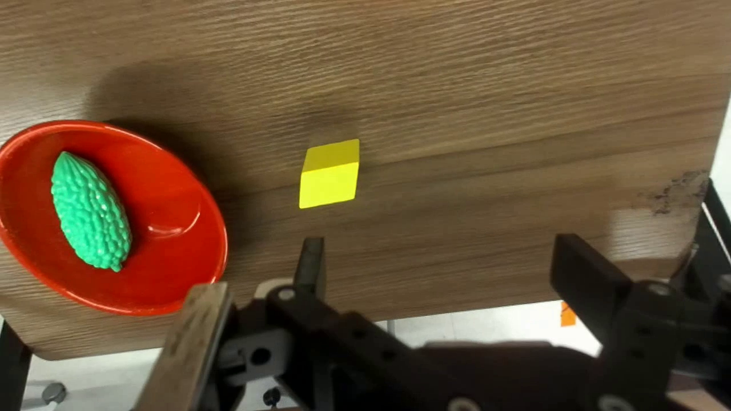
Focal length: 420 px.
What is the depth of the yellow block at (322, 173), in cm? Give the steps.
Actual size ≈ 3.5 cm
Edges: (301, 173), (357, 173)
Size in pixels = 357 − 301 = 56 px
Distance = focal length × actual size / size in pixels = 420 × 3.5 / 56 = 26.2 cm
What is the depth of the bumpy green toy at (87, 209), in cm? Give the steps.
Actual size ≈ 9.6 cm
Edges: (60, 155), (118, 270)
Size in pixels = √((118 − 60)² + (270 − 155)²) = 129 px
Distance = focal length × actual size / size in pixels = 420 × 9.6 / 129 = 31.3 cm
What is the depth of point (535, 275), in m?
0.371
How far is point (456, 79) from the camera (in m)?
0.281
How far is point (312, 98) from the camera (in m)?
0.289
